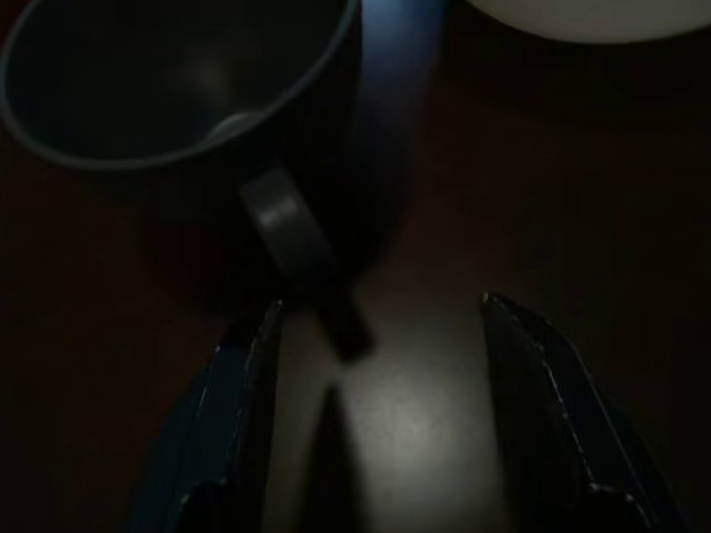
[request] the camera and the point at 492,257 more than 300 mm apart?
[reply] no
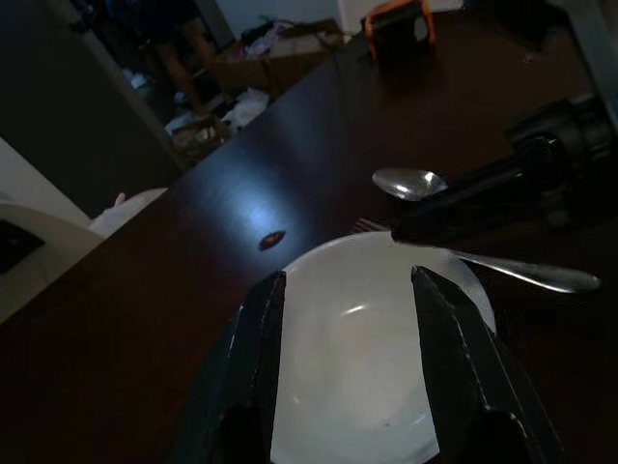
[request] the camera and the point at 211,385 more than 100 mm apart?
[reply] no
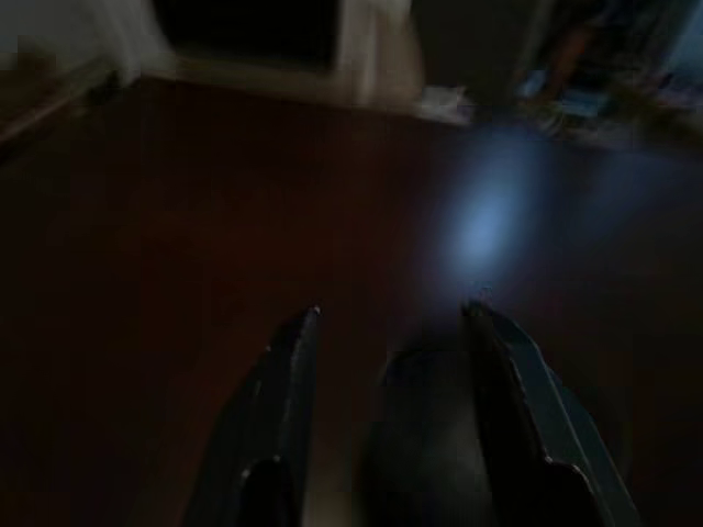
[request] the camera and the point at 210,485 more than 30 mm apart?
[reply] yes
